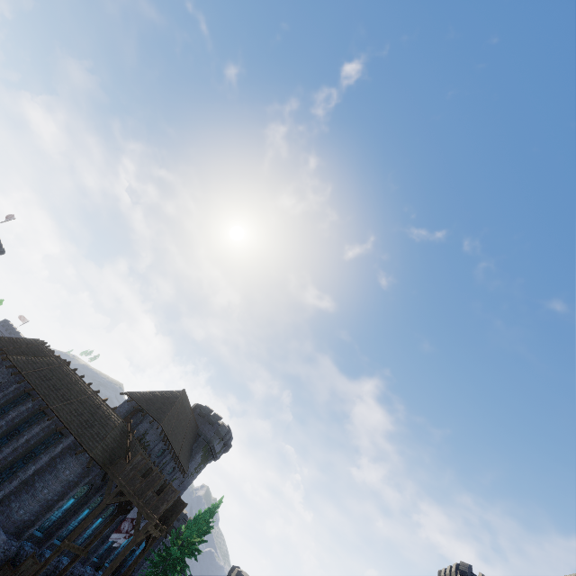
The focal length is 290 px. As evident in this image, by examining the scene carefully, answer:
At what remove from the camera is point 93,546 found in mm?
27766

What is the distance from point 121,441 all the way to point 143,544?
63.0 feet

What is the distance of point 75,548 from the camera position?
21.1m

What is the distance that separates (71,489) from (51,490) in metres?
1.52

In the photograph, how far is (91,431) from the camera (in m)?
24.4

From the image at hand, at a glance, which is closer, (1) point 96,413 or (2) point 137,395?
(1) point 96,413

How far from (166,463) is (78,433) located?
1854 centimetres

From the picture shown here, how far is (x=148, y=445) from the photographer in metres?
33.7

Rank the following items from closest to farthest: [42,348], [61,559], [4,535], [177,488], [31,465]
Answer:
1. [4,535]
2. [31,465]
3. [61,559]
4. [42,348]
5. [177,488]

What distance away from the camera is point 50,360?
3081 cm

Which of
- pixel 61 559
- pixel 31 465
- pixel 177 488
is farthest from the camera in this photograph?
pixel 177 488

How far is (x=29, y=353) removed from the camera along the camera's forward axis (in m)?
34.4

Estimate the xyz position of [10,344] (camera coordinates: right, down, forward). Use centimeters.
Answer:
(-3344, 677, 3469)

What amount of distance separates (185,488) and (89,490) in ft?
85.0

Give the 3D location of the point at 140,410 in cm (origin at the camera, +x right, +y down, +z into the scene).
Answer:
(-1795, 1498, 3512)

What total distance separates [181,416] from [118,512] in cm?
1582

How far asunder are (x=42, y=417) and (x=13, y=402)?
143 inches

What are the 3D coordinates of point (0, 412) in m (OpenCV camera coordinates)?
(-25.29, 10.96, 25.33)

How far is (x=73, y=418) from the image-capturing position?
82.1 feet

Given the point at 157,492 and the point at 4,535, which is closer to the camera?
the point at 4,535

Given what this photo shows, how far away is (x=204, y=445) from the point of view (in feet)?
151

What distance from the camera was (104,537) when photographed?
2873 cm

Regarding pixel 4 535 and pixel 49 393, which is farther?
pixel 49 393
